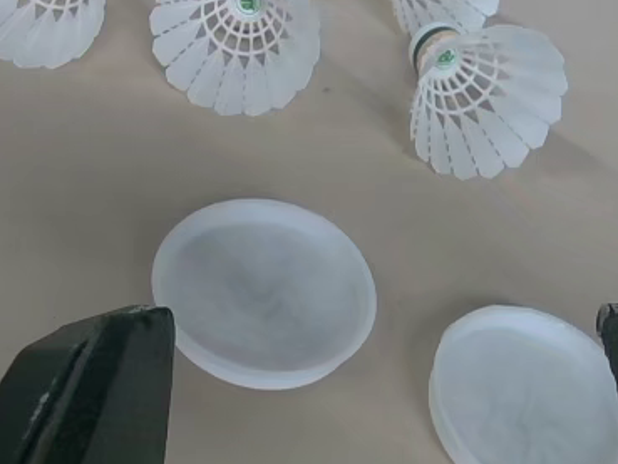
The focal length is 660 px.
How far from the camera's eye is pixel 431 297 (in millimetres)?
218

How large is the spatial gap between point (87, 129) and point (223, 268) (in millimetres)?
74

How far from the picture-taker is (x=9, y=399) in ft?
0.217

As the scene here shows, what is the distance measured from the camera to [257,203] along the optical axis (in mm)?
225

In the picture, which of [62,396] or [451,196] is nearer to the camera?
[62,396]

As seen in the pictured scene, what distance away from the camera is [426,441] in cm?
18.3

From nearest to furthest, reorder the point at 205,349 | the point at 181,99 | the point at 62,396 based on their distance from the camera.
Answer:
the point at 62,396
the point at 205,349
the point at 181,99

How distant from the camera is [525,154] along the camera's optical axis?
257 mm

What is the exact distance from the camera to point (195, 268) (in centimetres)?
20.2

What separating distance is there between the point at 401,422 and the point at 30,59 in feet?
0.604

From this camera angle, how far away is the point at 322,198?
0.236 m

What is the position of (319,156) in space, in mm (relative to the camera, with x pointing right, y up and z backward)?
(4, 28, -250)

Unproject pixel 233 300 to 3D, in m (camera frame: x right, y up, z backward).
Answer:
(-0.023, -0.021, -0.198)

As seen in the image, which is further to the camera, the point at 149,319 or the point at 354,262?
the point at 354,262

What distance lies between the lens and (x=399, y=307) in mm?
212

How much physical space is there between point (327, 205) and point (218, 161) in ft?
0.136

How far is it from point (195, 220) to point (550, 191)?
0.147 m

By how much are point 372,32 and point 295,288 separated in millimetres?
157

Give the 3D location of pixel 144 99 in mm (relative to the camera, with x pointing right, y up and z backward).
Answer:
(-60, 48, -247)

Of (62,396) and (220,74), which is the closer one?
(62,396)

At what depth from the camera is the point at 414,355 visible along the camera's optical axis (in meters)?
0.201

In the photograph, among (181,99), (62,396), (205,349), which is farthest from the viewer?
(181,99)

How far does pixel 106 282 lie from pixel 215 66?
11.1cm
